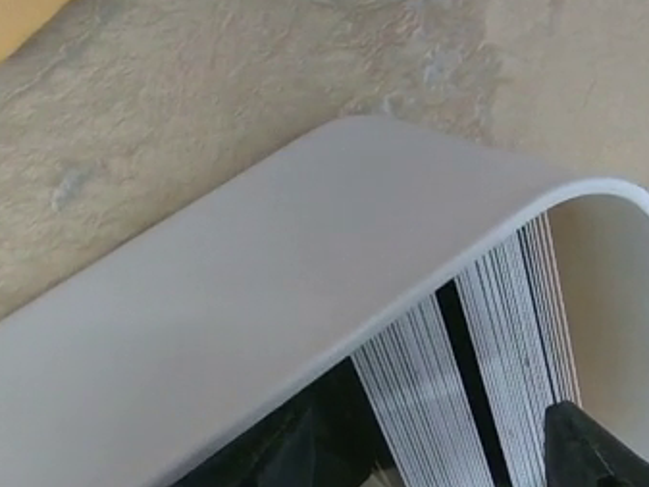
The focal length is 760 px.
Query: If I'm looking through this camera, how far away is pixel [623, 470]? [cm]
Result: Approximately 9.7 centimeters
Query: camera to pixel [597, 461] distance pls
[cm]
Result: Approximately 10.2 centimeters
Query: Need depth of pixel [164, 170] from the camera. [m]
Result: Approximately 0.173 meters
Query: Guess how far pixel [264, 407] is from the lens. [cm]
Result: Approximately 10.9 centimeters
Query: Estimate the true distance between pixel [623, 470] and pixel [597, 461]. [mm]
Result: Approximately 5 millimeters
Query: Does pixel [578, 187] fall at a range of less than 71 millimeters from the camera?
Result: Nope
